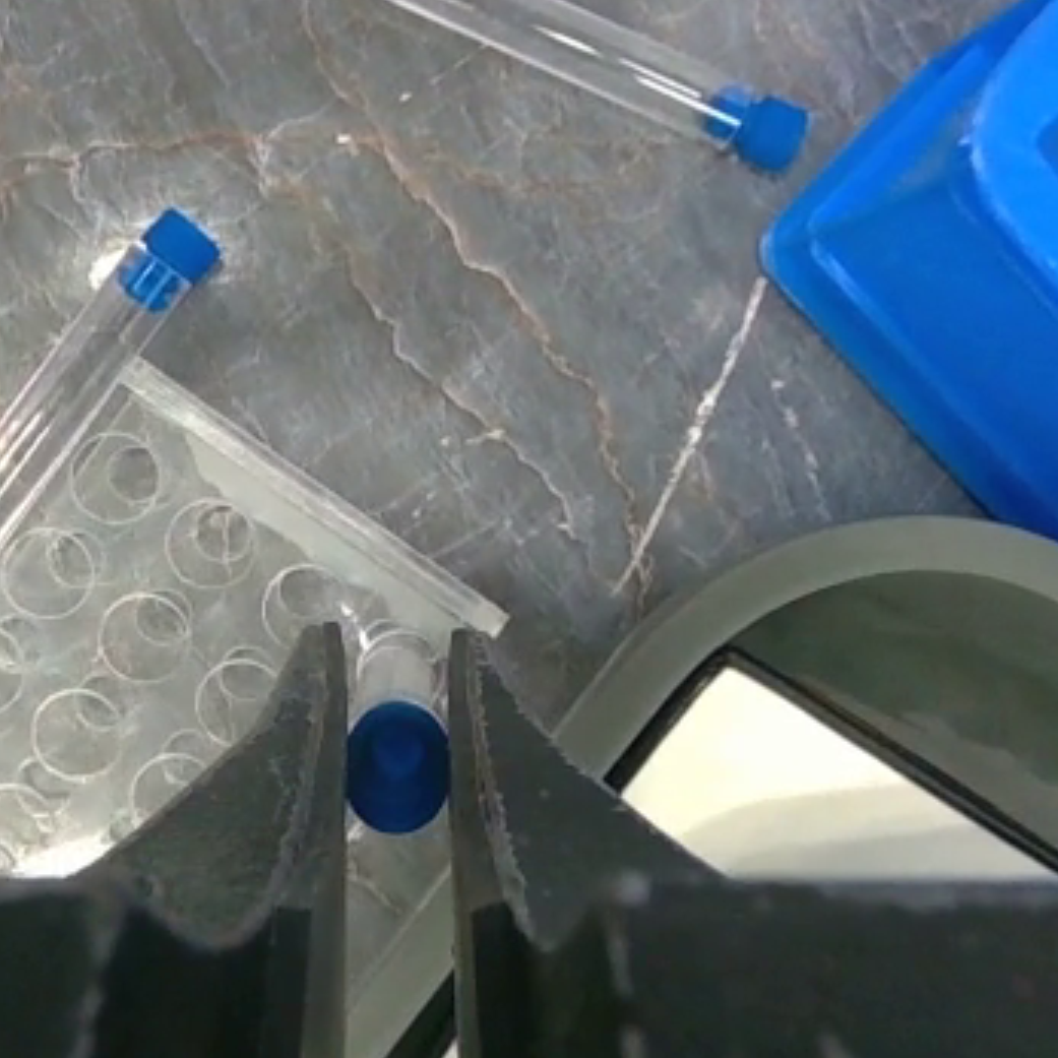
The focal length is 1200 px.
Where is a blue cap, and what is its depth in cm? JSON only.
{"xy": [397, 748], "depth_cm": 14.2}
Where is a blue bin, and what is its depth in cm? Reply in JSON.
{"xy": [1007, 230], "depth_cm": 15.5}
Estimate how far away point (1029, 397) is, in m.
0.195
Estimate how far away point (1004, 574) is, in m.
0.178
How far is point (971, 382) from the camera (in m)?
0.211
